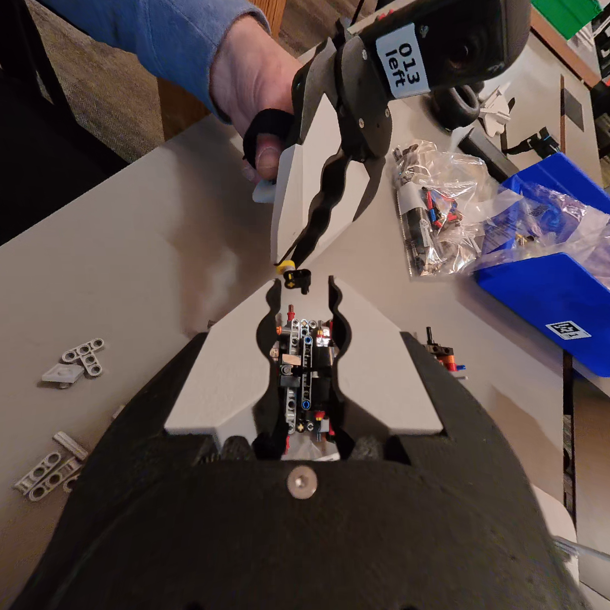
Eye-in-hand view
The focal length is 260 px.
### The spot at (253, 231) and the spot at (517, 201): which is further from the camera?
The spot at (517, 201).

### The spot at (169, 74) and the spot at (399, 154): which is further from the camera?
The spot at (399, 154).

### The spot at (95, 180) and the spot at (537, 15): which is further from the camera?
The spot at (537, 15).

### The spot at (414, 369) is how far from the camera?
7.9 centimeters.

